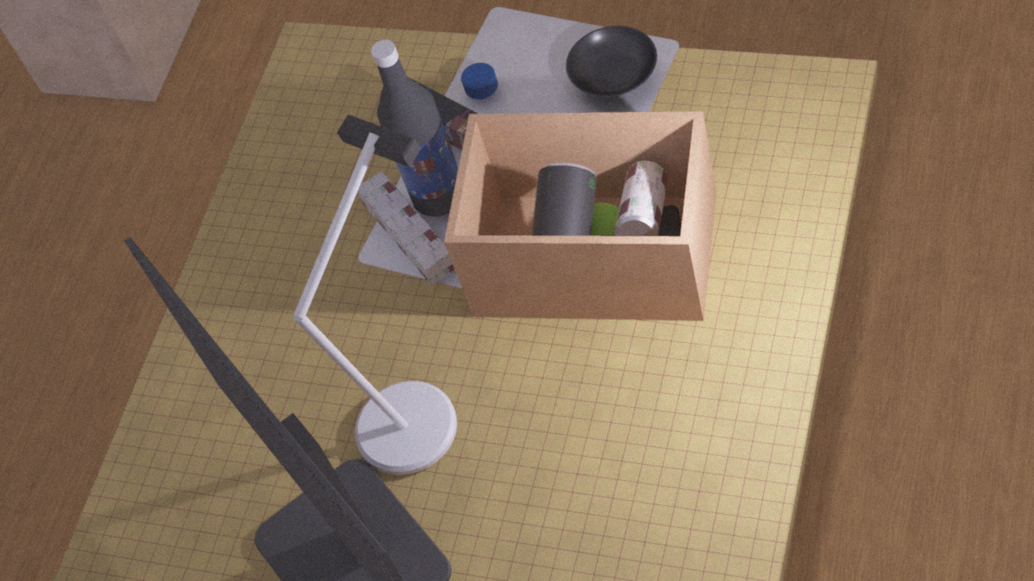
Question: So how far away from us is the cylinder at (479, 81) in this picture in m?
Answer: around 2.48 metres

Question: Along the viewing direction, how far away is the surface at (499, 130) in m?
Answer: around 2.26 metres

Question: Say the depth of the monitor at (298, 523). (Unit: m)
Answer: around 2.16 metres

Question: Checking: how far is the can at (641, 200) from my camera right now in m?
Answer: around 2.17 metres

